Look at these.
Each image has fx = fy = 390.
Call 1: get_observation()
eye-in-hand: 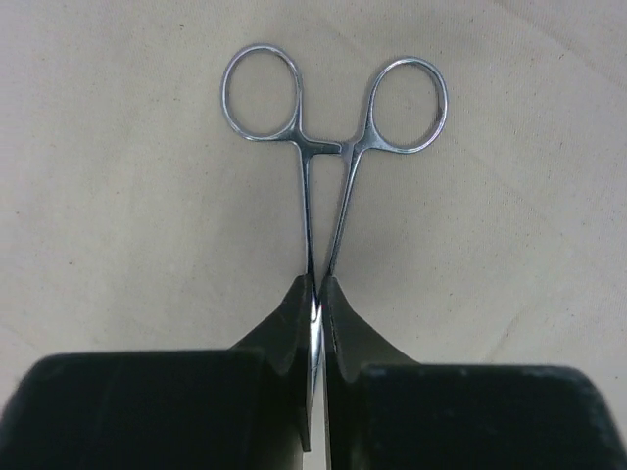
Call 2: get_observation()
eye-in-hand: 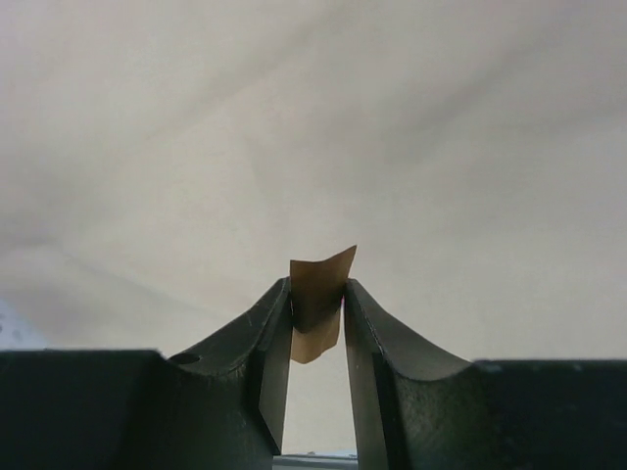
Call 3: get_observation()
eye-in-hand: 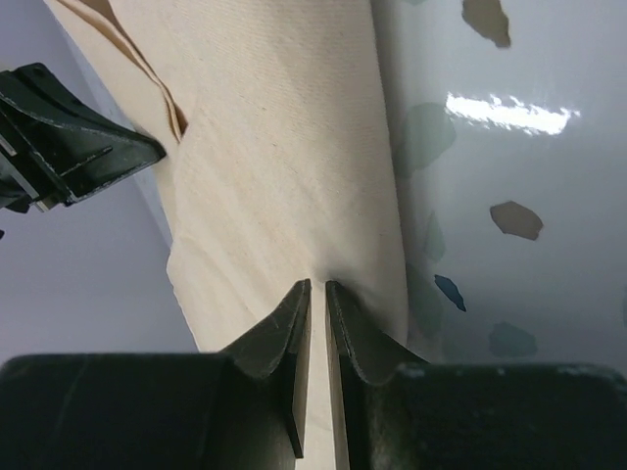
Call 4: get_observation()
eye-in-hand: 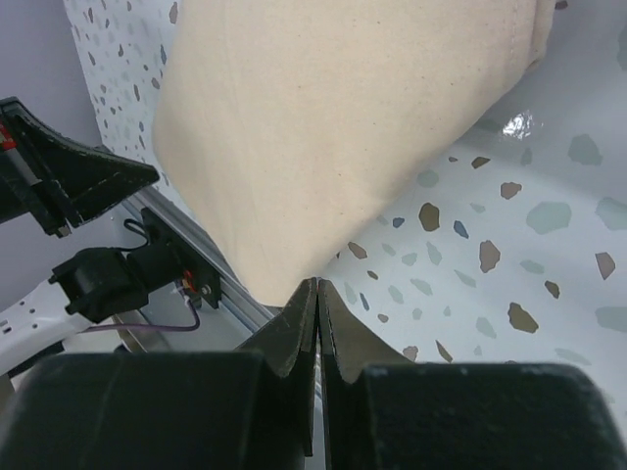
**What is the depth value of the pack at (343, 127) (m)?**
0.182

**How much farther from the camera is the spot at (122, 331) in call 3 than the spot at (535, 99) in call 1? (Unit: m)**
0.732

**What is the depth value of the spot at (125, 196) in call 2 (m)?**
0.263

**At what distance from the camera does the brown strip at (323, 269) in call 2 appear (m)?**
0.128

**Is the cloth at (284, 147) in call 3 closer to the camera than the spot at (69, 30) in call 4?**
Yes

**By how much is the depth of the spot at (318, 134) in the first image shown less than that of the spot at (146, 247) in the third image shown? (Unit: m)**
0.678

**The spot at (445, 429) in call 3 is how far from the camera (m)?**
0.030

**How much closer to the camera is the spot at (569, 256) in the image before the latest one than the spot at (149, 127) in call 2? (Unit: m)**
0.163

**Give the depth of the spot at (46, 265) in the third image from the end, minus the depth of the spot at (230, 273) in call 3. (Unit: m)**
0.076

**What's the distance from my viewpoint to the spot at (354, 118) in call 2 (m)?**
0.194

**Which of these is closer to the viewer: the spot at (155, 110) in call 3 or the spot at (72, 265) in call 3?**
spot at (155, 110) in call 3

